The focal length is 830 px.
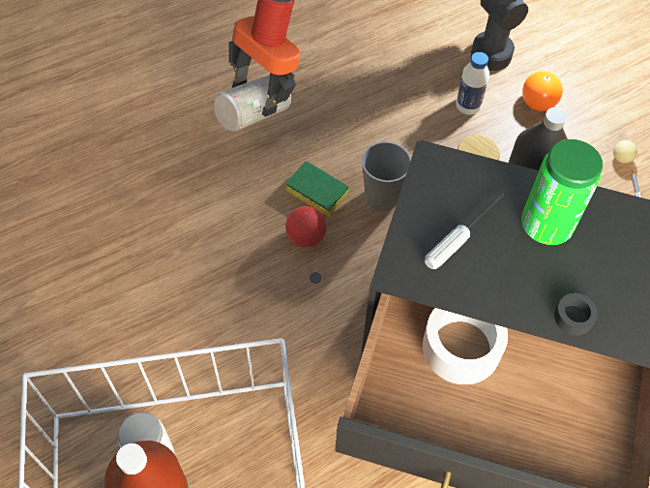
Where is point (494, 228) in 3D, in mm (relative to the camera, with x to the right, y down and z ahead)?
(219, -21, 1068)

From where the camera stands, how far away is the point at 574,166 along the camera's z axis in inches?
37.33

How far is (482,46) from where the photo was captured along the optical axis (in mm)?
1636

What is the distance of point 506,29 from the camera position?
1.557 metres

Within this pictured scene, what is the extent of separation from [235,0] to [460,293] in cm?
97.9

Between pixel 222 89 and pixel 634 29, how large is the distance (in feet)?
2.831

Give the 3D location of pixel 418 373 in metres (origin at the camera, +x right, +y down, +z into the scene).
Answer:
(0.121, 0.167, 1.074)

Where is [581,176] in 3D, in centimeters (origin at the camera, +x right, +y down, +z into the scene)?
(29.3, -7.7, 94.1)

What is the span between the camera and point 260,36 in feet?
4.227

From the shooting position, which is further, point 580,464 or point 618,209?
point 618,209

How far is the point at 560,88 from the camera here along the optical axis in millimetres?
1553

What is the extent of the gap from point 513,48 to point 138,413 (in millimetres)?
1004

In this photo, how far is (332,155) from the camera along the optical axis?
153.4 cm

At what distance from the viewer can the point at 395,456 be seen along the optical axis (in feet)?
3.178

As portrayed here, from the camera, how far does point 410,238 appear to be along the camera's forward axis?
1.058m

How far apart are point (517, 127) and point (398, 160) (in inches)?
11.37

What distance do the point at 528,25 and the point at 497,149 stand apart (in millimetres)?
490

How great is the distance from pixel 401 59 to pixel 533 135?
0.507m

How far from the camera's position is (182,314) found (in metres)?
1.363
